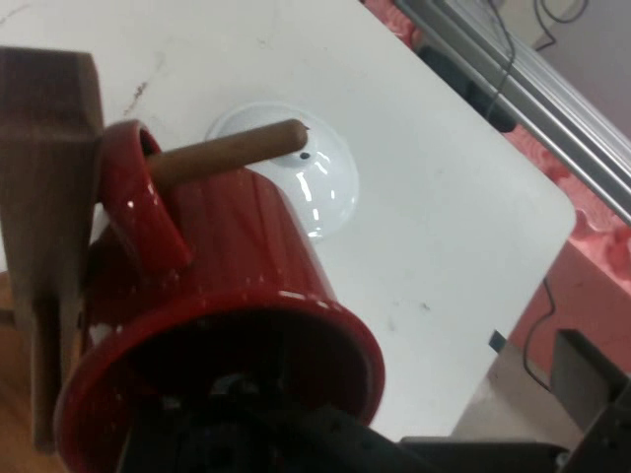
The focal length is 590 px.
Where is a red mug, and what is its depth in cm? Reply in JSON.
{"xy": [235, 270], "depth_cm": 16.8}
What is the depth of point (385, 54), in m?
0.626
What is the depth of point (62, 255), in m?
0.175
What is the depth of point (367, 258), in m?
0.517
